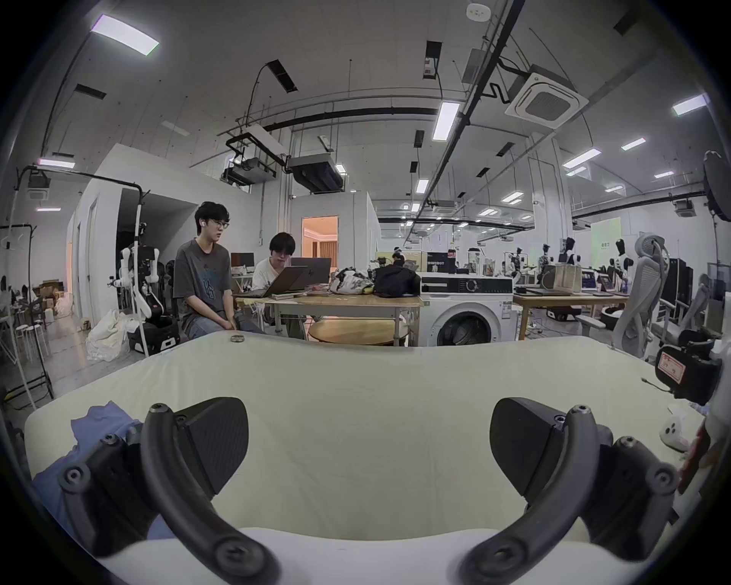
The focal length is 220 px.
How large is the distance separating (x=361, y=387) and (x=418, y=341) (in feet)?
2.344

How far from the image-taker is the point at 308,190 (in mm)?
6118

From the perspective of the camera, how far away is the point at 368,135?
17.911 ft

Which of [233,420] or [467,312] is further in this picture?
[467,312]

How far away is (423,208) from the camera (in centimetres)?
743.1

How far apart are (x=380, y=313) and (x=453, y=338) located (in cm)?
51.7

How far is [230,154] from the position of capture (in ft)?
13.629

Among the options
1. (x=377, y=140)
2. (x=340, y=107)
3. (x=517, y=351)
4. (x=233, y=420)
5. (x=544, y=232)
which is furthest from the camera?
(x=377, y=140)

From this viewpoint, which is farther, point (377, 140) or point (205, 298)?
point (377, 140)

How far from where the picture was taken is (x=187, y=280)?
1034 millimetres

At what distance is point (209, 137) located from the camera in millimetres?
3762

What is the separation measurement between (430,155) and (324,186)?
3922mm

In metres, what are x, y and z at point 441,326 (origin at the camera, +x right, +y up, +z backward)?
(0.428, -0.191, -1.178)

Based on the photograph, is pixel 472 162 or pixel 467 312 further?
pixel 472 162

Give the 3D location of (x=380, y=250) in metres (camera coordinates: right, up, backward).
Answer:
(0.522, 1.540, -7.774)

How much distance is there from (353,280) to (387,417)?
0.845 m

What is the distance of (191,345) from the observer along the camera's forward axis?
0.708 meters

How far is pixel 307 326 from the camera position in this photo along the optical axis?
1.882 m

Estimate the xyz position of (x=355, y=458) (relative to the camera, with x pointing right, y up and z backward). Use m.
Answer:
(-0.017, -0.282, -0.300)

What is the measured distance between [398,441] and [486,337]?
1.098 metres

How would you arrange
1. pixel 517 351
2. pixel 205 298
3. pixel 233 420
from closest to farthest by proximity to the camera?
pixel 233 420, pixel 517 351, pixel 205 298

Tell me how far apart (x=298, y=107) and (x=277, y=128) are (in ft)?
2.941

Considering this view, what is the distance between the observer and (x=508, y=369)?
1.927ft
